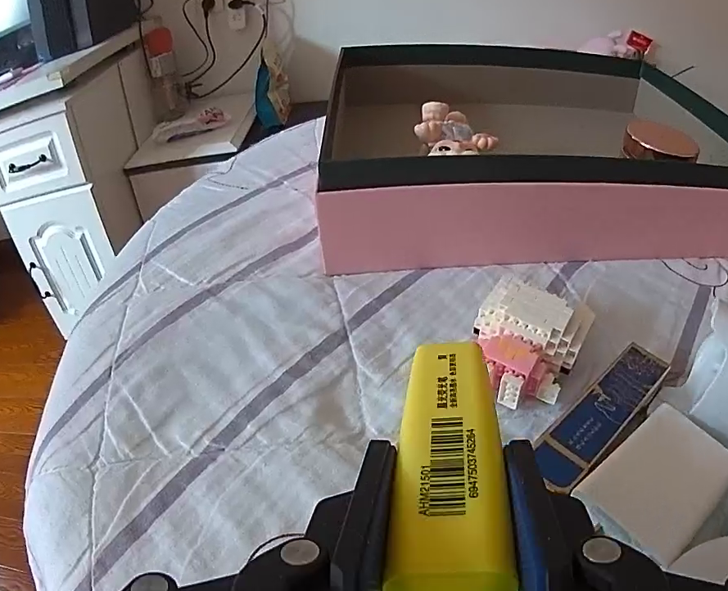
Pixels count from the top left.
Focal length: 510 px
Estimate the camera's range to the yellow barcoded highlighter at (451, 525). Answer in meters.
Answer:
Depth: 0.089 m.
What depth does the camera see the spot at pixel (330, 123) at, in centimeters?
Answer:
The depth is 26.9 cm.
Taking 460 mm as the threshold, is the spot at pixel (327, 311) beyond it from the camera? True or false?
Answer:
False
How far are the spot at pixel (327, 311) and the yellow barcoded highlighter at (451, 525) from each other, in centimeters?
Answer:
Around 14.5 cm.
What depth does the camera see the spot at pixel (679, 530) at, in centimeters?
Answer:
About 11.3 cm.
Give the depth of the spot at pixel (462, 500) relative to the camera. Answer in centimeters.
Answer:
Depth: 9.4 cm.
